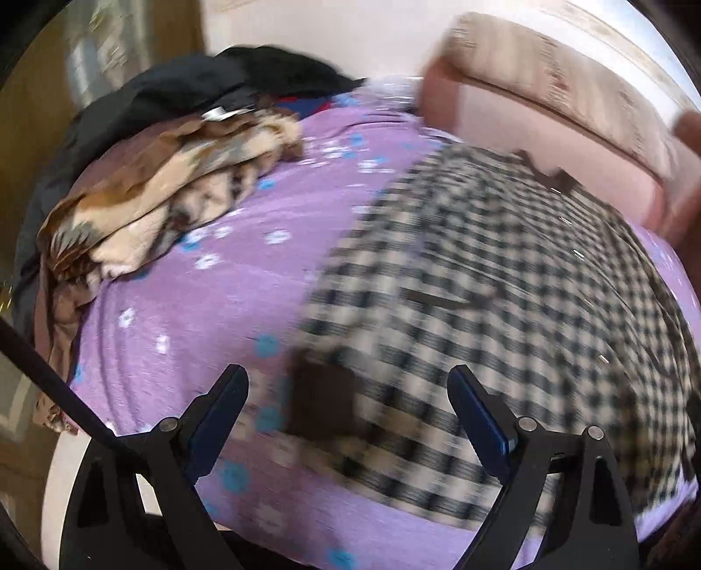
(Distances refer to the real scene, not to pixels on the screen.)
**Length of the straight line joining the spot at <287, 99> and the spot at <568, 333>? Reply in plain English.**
Around 726mm, point to point.

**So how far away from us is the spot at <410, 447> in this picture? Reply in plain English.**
148mm from the camera.

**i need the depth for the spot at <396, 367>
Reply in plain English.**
186mm or so.

